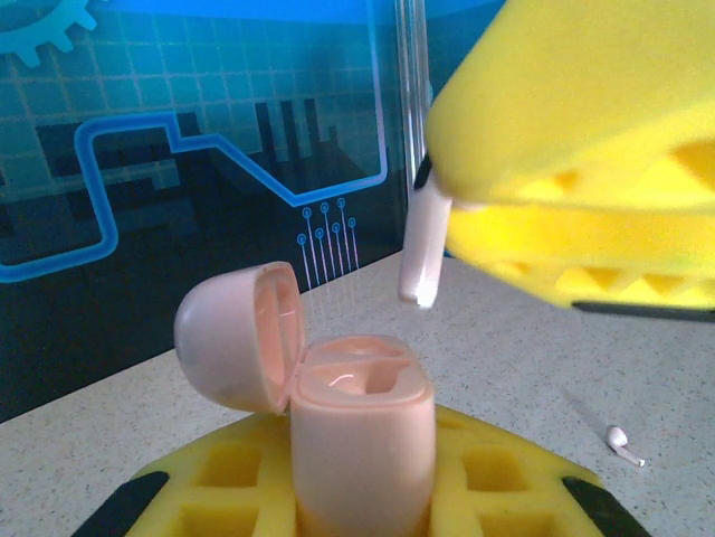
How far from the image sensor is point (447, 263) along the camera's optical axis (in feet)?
2.53

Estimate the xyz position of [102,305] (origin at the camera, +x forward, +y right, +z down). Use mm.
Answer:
(514, -304, 45)

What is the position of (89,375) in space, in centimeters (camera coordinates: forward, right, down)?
(51.6, -32.0, 12.9)

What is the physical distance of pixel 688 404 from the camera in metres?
0.37

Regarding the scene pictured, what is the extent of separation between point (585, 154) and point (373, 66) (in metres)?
0.77

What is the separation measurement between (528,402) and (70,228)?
1.683 feet

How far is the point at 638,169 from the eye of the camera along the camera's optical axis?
0.05 m

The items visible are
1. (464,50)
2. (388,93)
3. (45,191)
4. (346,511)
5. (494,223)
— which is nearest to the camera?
(346,511)

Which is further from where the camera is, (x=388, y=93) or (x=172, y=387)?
(x=388, y=93)

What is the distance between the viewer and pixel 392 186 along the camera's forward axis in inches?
32.58

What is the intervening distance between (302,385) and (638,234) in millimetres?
60

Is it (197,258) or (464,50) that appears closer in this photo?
(197,258)

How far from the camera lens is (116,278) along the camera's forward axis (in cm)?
52.1

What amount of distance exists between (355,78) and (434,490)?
0.75m

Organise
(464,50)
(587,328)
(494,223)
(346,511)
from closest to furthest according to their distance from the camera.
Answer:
(346,511) → (494,223) → (587,328) → (464,50)

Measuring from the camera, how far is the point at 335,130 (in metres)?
0.71

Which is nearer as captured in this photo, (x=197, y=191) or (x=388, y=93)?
(x=197, y=191)

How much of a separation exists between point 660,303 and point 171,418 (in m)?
0.45

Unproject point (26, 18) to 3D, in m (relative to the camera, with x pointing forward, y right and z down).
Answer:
(0.428, -0.328, -0.247)

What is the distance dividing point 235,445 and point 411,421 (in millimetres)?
31

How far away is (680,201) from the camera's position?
0.173ft

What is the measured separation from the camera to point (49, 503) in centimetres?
34.7

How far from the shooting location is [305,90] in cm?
66.2
